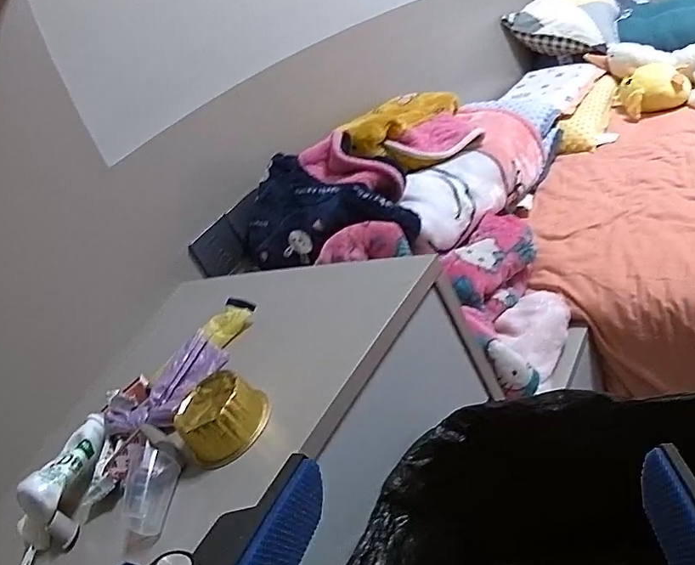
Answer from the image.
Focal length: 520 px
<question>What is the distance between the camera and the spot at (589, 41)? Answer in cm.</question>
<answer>148.7 cm</answer>
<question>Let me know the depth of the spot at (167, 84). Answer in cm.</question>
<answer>79.2 cm</answer>
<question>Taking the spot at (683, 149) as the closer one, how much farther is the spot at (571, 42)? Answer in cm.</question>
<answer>57.5 cm</answer>
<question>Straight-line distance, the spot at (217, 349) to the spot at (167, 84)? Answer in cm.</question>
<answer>51.4 cm</answer>
